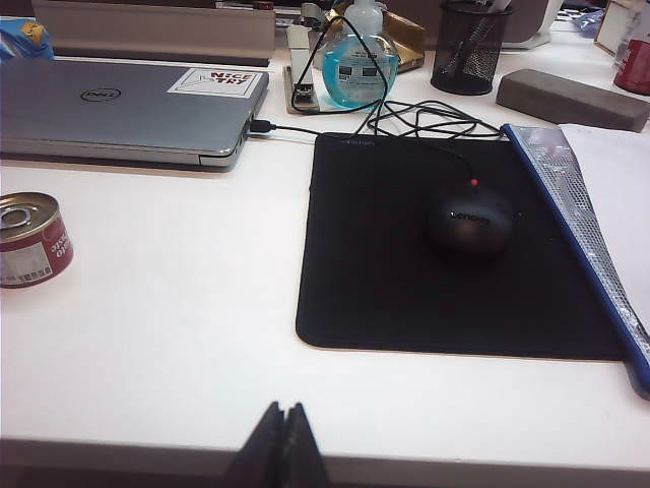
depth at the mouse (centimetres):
31.9
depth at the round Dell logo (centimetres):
49.6
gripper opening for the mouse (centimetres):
5.8
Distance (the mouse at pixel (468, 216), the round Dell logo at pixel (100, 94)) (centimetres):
41.0
